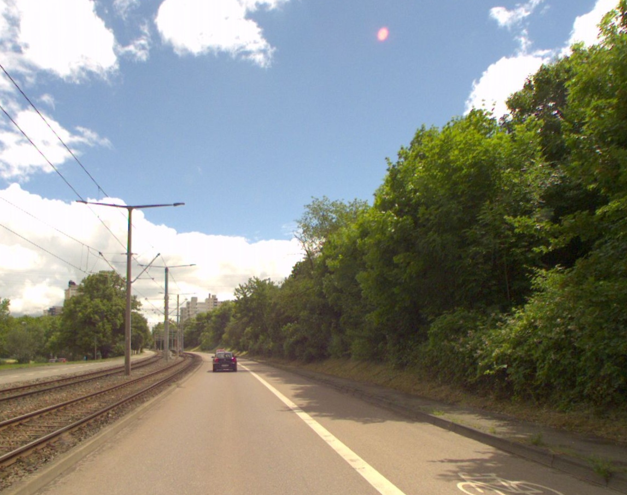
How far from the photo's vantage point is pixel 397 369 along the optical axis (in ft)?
69.4

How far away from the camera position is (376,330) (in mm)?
24164

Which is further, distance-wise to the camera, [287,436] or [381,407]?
[381,407]

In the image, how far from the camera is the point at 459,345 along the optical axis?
14.2 metres

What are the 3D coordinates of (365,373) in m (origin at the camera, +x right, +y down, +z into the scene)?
(2.20, 5.55, 23.65)

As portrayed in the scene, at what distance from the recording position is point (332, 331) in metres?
31.8

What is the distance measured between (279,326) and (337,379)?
31.9 m

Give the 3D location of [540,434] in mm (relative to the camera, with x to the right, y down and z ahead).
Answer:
(3181, 2642, 7806)

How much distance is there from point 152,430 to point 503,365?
784 centimetres

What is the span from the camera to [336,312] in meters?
35.4

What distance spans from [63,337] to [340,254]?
182ft

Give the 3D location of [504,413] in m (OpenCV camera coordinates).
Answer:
(3.86, 3.41, 11.27)

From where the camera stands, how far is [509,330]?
1194 cm

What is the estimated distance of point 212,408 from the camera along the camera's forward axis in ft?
43.1

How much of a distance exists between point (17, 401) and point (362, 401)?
34.7 feet

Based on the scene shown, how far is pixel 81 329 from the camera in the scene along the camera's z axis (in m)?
70.8

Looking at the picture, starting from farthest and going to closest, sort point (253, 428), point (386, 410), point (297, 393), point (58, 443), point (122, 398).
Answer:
point (297, 393), point (122, 398), point (386, 410), point (253, 428), point (58, 443)

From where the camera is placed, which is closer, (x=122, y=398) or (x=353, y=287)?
(x=122, y=398)

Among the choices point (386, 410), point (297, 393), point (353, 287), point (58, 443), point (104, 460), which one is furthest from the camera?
point (353, 287)

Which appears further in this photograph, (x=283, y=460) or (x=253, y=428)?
(x=253, y=428)

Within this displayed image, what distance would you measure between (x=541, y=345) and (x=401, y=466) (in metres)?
5.29

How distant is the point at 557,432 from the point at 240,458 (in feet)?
16.7

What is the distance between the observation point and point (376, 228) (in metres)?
17.2
